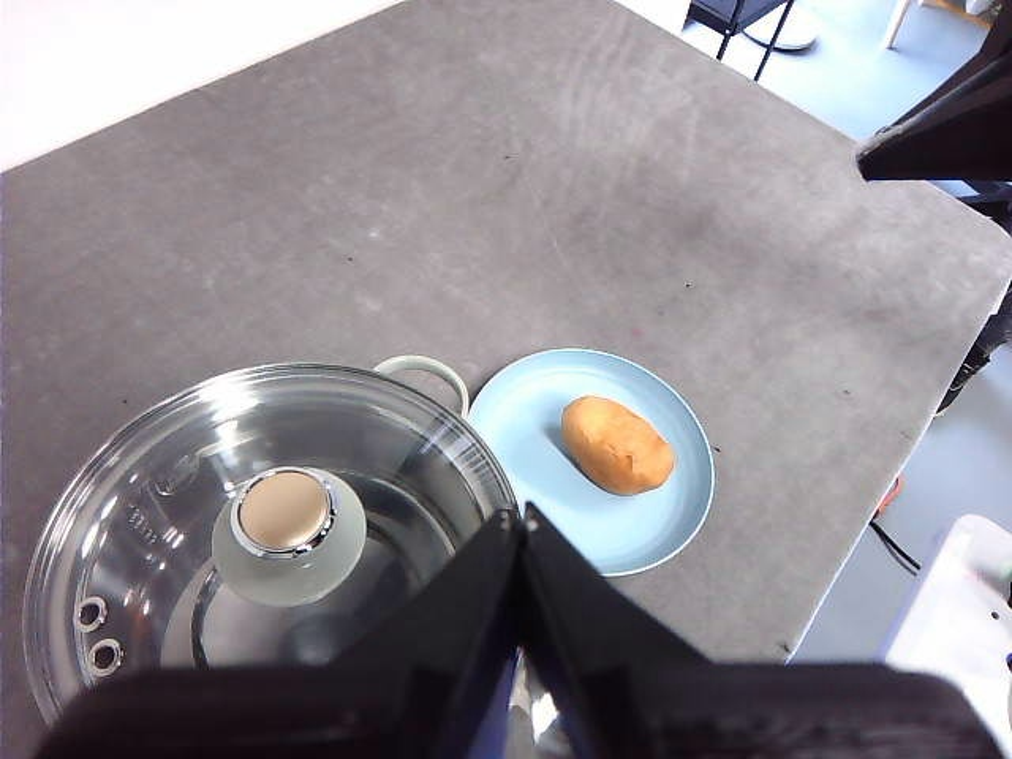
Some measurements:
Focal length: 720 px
If an ultrasonic sensor beside the lens pinged both, which echo would return last: the potato or the lid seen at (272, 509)?
the potato

Assuming identical actual sizes, which would cover fewer pixels: the potato or the lid?
the potato

After a left-right flip of the image, is the potato to the right or left of the lid?
left

If the potato were pulled directly toward the lid, would it move to the left or right in the image?
left

